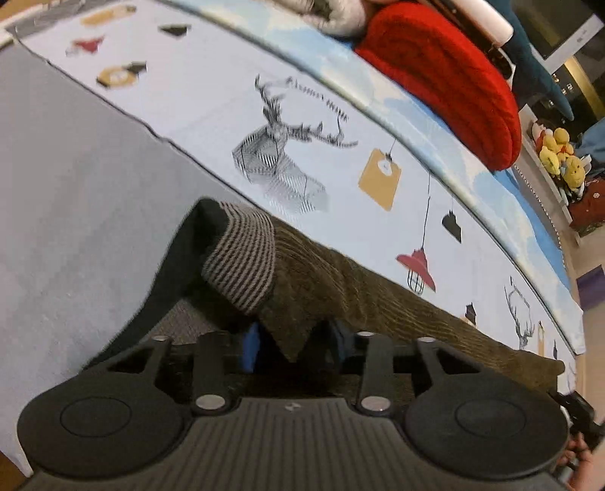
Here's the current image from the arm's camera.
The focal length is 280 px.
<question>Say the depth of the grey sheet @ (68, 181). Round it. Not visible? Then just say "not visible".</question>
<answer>19 cm</answer>
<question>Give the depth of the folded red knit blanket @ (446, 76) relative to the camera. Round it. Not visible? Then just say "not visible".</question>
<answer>53 cm</answer>
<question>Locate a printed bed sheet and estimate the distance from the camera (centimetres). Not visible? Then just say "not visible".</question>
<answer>(212, 113), 30 cm</answer>
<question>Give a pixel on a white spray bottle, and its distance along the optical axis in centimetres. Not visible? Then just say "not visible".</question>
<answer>not visible</answer>
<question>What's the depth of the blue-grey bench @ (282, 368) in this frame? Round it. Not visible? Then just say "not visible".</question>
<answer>not visible</answer>
